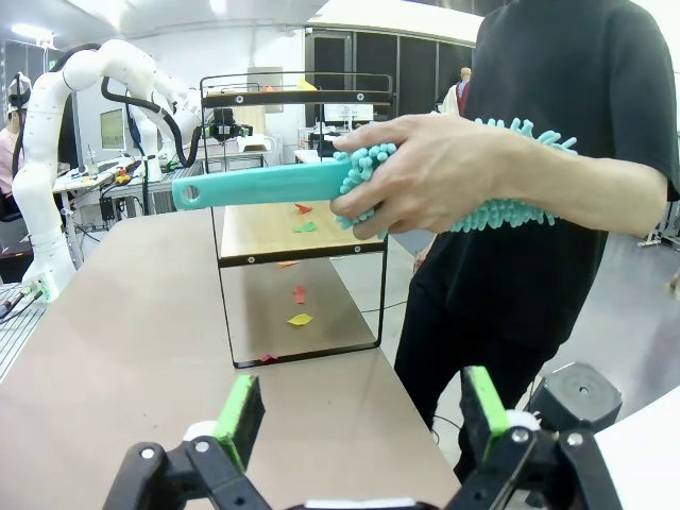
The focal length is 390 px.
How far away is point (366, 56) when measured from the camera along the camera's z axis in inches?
150.72

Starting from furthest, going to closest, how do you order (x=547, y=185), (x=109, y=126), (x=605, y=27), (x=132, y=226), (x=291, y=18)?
(x=291, y=18) → (x=109, y=126) → (x=132, y=226) → (x=605, y=27) → (x=547, y=185)

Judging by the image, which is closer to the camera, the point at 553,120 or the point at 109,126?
the point at 553,120

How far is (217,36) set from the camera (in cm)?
383.7

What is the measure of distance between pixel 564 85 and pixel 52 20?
4.510m

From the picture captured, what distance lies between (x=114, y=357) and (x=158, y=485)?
531mm

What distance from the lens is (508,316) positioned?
0.519 m

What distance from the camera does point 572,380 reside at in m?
1.036

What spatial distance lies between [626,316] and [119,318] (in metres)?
2.542

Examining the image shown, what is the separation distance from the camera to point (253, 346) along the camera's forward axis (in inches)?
21.18

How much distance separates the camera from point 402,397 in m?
0.424

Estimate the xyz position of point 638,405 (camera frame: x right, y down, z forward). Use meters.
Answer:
(1.391, 0.628, 1.254)

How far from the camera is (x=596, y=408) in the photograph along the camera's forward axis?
0.908 meters

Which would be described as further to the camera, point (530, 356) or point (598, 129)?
point (530, 356)

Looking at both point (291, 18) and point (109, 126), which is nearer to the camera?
point (109, 126)

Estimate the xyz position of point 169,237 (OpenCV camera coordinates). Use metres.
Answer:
(-0.433, -0.077, 0.997)

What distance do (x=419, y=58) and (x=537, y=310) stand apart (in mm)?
4191

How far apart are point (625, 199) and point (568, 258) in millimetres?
203

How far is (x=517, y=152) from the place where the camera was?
24.8 centimetres

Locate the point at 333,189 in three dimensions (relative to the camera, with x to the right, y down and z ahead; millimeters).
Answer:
(4, -60, 304)

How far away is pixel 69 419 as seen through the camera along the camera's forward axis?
40.2 cm

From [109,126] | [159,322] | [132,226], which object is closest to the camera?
[159,322]

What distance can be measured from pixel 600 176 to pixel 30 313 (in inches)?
49.11
